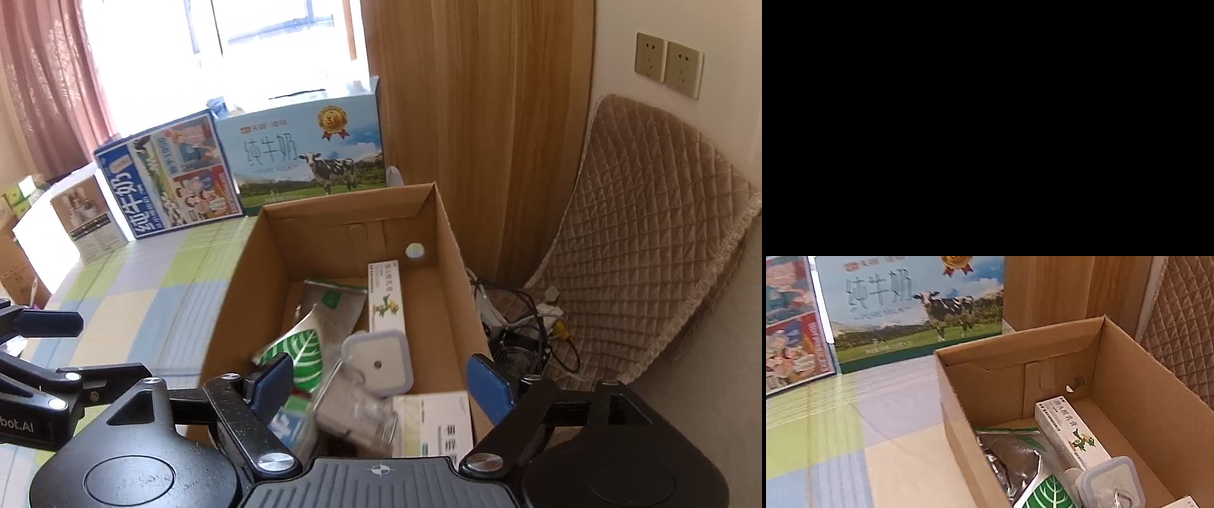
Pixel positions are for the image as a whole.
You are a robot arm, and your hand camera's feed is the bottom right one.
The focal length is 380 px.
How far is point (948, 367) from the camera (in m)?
0.389
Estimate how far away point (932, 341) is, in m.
0.570
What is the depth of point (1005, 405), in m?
0.462
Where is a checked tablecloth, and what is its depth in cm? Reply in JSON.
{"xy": [779, 477], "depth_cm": 40.1}
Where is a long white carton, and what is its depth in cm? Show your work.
Position in the image: (1072, 433)
Edge pixels: (1054, 446), (1084, 423)
Size in the image = √((1084 - 1054)² + (446 - 423)²) = 38 px
Real size ≈ 4.6 cm
Distance from the camera = focal length × real size / size in the image = 380 × 4.6 / 38 = 46.0 cm
